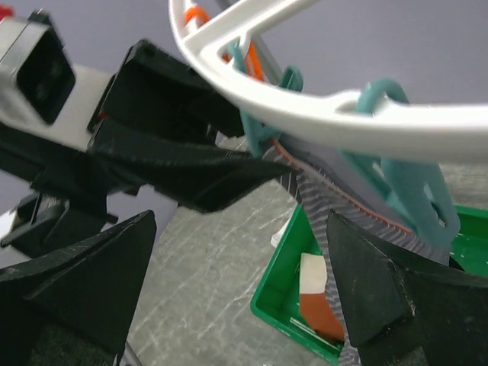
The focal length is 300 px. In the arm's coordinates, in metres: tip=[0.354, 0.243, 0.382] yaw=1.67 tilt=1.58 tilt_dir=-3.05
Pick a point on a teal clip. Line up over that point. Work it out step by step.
Teal clip: at (414, 188)
Spot straight below the gripper: (413, 350)
Error right in the picture ≈ 0.077 m
Error up in the picture ≈ 0.005 m
Picture right, in the arm's axes = (cos(yaw), sin(yaw)) = (cos(1.67), sin(1.67)) = (-0.099, 0.995)
Picture up, in the arm's axes = (-sin(yaw), cos(yaw)) = (-0.995, -0.099)
Move = error right × picture right + error up × picture up = 0.077 × (-0.099, 0.995) + 0.005 × (-0.995, -0.099) = (-0.013, 0.076) m
Target = tip + move = (0.354, 0.243) + (-0.013, 0.076) = (0.341, 0.319) m
Length of the move = √((-0.013)² + 0.076²) = 0.077 m
Lined up to begin with (within 0.02 m)? 0.077 ≥ 0.02, so no
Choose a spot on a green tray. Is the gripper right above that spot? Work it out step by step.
Green tray: at (275, 299)
Spot straight below the gripper: (413, 350)
Error right in the picture ≈ -0.184 m
Error up in the picture ≈ 0.093 m
Picture right, in the arm's axes = (cos(yaw), sin(yaw)) = (cos(1.67), sin(1.67)) = (-0.099, 0.995)
Picture up, in the arm's axes = (-sin(yaw), cos(yaw)) = (-0.995, -0.099)
Move = error right × picture right + error up × picture up = -0.184 × (-0.099, 0.995) + 0.093 × (-0.995, -0.099) = (-0.074, -0.192) m
Target = tip + move = (0.354, 0.243) + (-0.074, -0.192) = (0.280, 0.051) m
Length of the move = √((-0.074)² + (-0.192)²) = 0.206 m
Lined up (within 0.02 m)? 0.206 ≥ 0.02, so no
